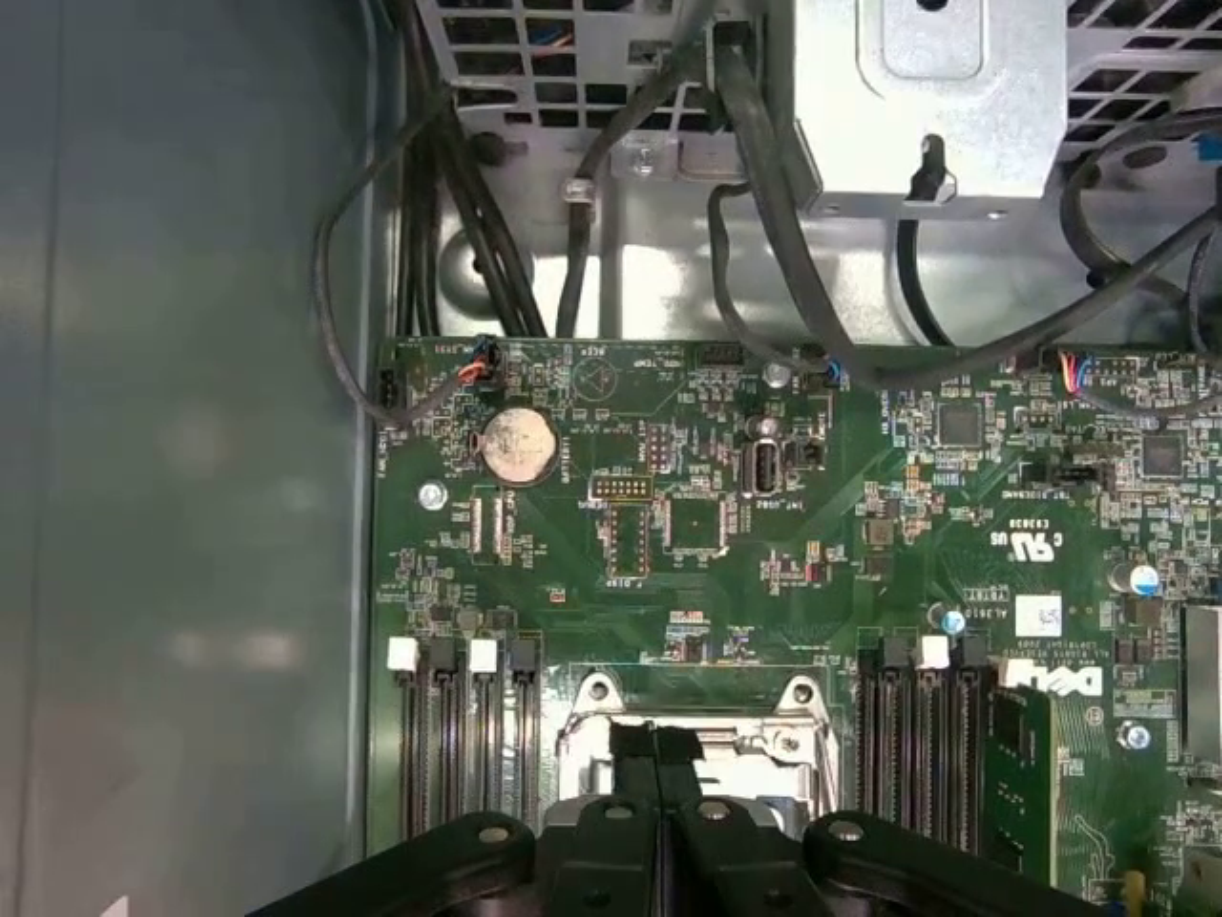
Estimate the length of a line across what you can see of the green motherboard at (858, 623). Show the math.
Actual span: about 22.9 cm
Edge pixels: (372, 606), (1181, 635)
Span in pixels = sqrt((1181 - 372)^2 + (635 - 606)^2) = 810 px
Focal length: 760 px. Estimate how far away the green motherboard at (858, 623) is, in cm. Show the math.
Depth = focal length * actual span / span in pixels = 760 * 22.9 / 810 = 21.5 cm
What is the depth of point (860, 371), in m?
0.188
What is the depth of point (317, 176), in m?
0.174
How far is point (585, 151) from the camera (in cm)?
23.2
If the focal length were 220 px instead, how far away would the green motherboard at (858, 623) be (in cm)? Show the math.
Depth = focal length * actual span / span in pixels = 220 * 22.9 / 810 = 6.2 cm
